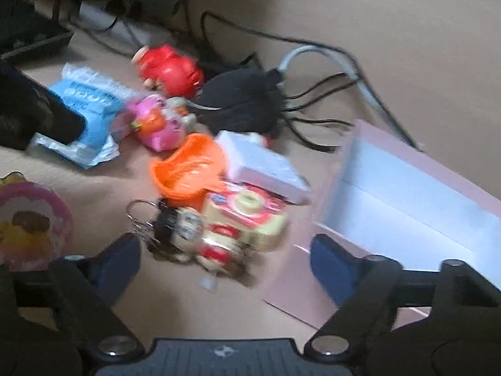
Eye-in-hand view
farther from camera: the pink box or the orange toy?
The pink box is further.

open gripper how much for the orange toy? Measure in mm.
Roughly 56mm.

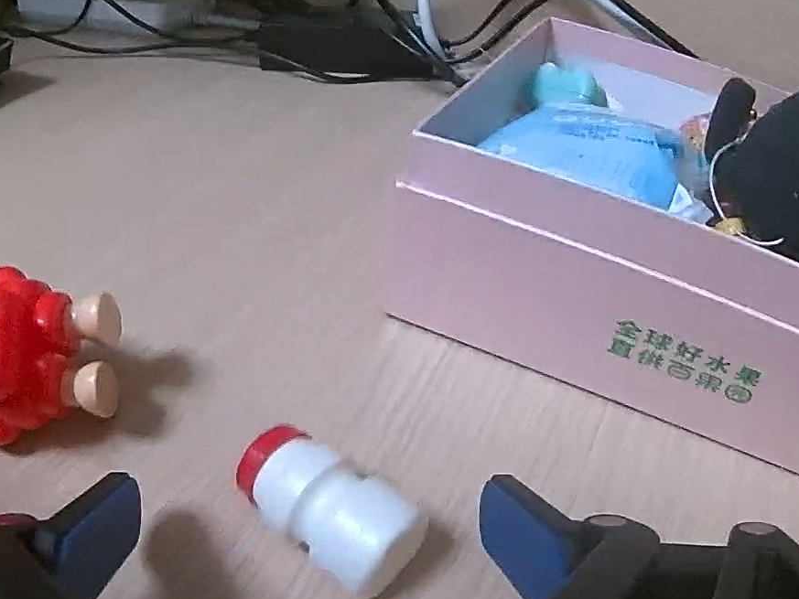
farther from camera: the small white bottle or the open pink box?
The open pink box is further.

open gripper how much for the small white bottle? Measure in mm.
Roughly 21mm.

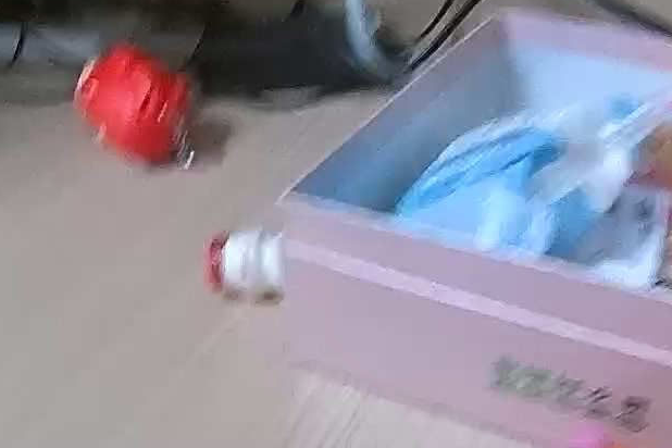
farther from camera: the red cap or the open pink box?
The red cap is further.

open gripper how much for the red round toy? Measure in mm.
Roughly 52mm.

